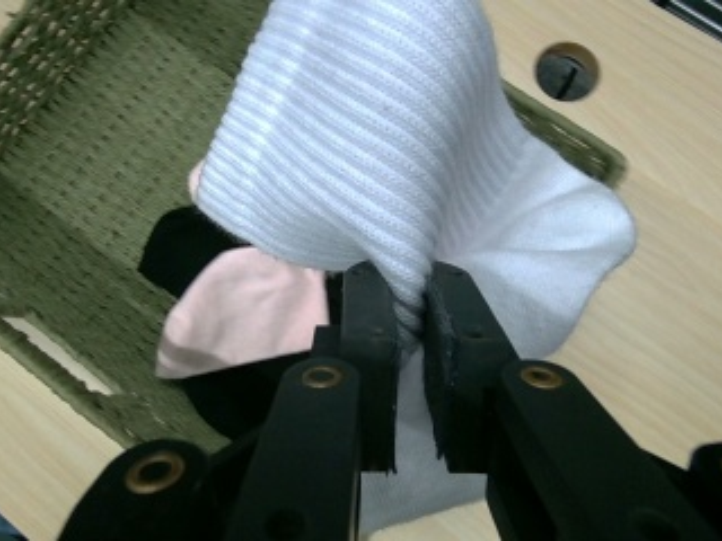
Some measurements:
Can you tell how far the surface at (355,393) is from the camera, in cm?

It's about 6.7 centimeters away.

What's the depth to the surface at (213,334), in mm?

It's 327 millimeters away.

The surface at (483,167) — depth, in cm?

Looks like 13.1 centimeters.

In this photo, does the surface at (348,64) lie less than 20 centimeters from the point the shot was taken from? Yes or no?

yes

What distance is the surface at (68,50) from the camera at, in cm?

I'd say 37.0 centimeters.

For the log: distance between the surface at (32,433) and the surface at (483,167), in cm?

38.8 centimeters

